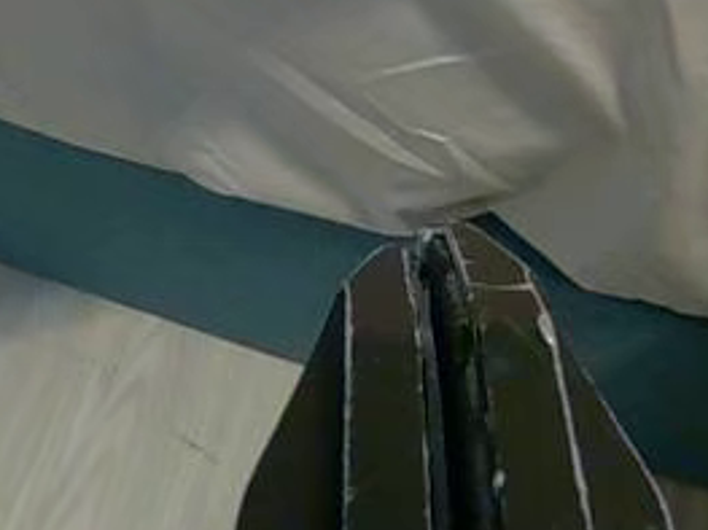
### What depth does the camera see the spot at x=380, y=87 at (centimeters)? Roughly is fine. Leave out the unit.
42

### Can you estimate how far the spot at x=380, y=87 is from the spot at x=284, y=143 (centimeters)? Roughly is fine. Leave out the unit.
6

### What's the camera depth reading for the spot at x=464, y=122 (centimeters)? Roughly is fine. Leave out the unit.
42

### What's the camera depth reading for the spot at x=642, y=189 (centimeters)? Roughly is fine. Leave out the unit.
41

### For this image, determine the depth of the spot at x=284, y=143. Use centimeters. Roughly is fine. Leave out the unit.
46

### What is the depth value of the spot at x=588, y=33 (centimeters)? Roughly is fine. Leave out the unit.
37

